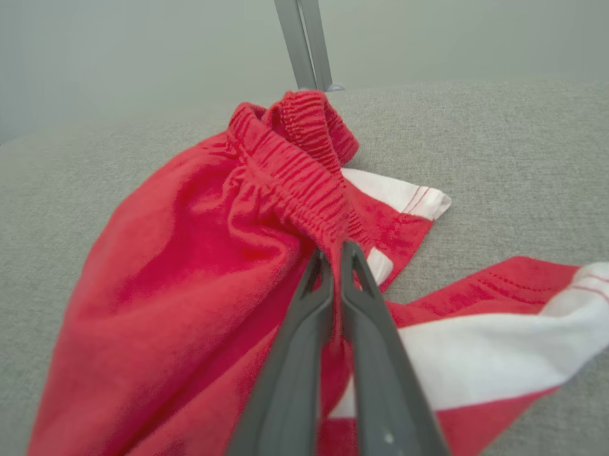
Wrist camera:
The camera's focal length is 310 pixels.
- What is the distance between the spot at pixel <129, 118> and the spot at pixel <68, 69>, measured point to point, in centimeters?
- 51 centimeters
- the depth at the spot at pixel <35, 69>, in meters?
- 0.74 meters
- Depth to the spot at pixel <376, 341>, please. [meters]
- 0.07 meters
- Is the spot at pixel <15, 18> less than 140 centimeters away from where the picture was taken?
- Yes
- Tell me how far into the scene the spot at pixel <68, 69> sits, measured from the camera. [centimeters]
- 72 centimeters
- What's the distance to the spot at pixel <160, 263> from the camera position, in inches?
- 4 inches
